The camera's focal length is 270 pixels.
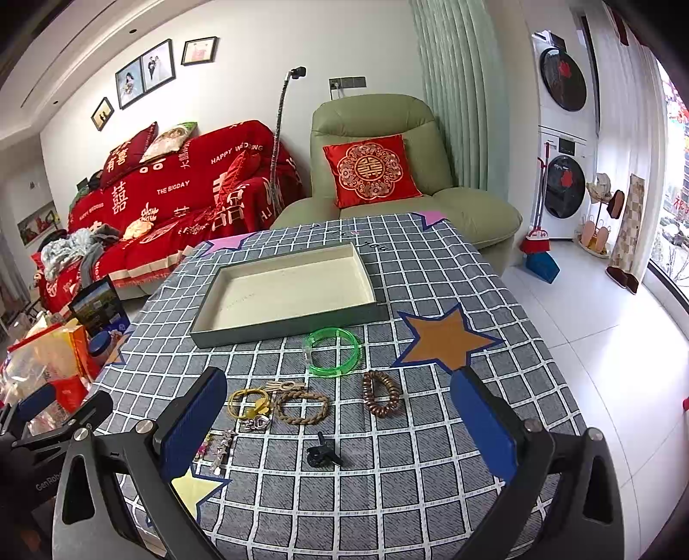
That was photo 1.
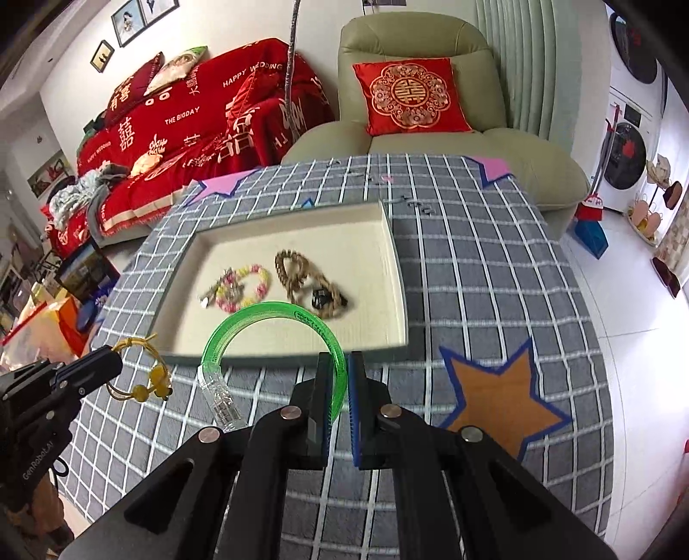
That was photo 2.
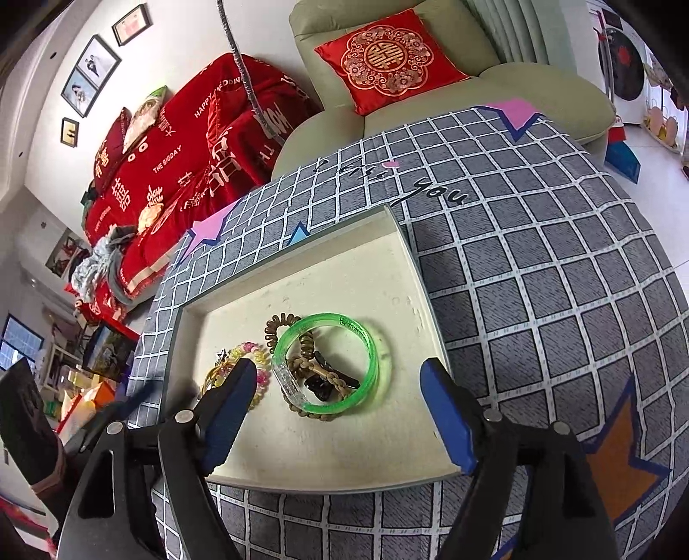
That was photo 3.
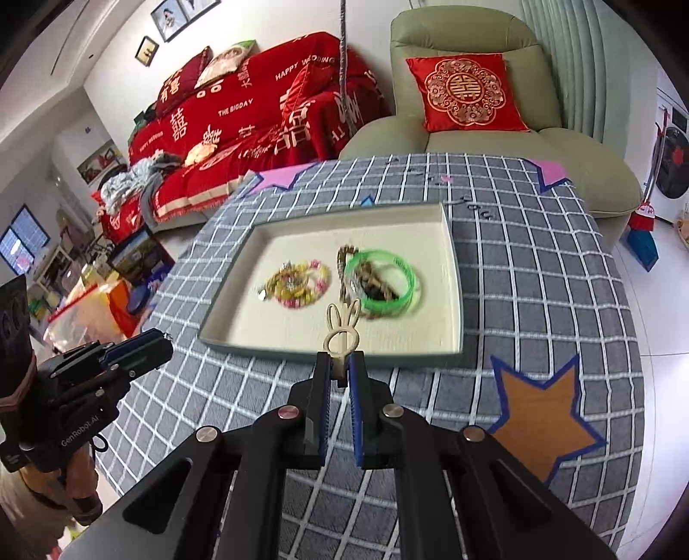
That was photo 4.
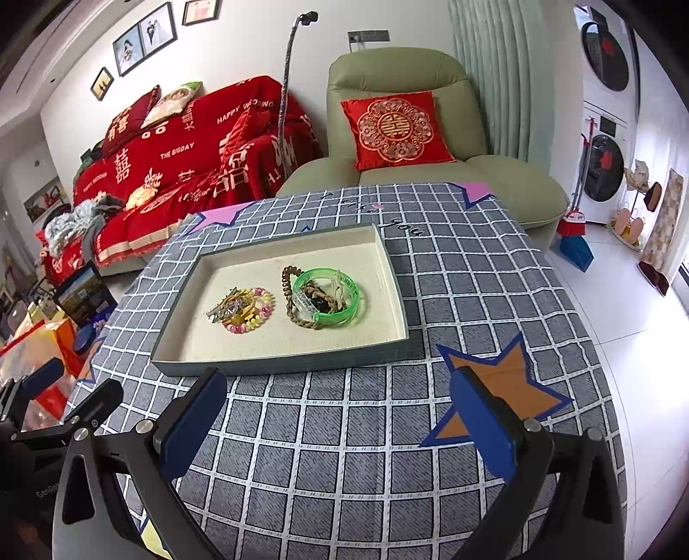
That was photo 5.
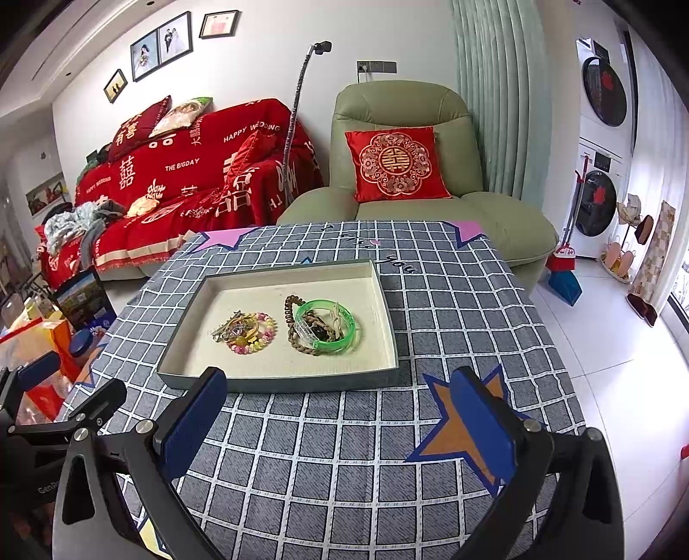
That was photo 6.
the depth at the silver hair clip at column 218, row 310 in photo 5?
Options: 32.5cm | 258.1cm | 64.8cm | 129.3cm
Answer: 32.5cm
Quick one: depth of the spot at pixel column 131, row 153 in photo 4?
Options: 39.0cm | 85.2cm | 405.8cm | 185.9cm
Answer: 185.9cm
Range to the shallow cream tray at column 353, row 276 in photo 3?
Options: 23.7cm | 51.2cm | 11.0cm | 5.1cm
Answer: 23.7cm
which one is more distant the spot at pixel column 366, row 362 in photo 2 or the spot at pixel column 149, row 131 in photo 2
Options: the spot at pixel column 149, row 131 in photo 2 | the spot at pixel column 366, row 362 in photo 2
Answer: the spot at pixel column 149, row 131 in photo 2
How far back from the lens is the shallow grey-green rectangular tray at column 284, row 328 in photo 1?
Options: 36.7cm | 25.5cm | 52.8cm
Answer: 36.7cm
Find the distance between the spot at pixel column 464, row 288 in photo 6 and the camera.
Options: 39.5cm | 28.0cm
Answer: 39.5cm
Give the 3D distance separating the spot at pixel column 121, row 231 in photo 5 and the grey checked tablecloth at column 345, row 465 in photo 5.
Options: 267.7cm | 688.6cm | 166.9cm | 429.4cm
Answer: 166.9cm
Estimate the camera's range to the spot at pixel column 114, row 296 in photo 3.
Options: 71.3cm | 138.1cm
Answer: 138.1cm
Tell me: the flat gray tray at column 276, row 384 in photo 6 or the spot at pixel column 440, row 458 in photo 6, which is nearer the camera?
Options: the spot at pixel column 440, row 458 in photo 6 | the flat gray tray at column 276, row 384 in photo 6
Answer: the spot at pixel column 440, row 458 in photo 6
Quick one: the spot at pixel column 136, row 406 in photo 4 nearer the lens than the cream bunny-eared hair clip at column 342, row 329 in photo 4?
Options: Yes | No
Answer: No
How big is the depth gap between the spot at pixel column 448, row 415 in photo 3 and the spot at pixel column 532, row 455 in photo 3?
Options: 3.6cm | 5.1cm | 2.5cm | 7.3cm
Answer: 2.5cm
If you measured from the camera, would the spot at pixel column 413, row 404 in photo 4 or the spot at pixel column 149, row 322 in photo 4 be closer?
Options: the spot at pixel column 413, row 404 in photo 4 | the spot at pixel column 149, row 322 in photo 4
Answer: the spot at pixel column 413, row 404 in photo 4
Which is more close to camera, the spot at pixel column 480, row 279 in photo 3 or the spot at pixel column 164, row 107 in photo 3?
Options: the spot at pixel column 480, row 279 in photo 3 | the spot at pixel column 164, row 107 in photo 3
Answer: the spot at pixel column 480, row 279 in photo 3
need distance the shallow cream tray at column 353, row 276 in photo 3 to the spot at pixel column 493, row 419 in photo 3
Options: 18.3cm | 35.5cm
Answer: 18.3cm
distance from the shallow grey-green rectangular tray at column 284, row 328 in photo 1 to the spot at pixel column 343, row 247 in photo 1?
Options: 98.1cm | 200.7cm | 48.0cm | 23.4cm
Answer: 23.4cm
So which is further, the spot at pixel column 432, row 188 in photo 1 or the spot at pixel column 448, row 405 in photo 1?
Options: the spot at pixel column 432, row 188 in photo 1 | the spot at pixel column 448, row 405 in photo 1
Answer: the spot at pixel column 432, row 188 in photo 1
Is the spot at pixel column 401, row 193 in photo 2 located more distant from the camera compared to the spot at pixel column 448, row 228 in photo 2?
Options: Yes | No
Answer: Yes
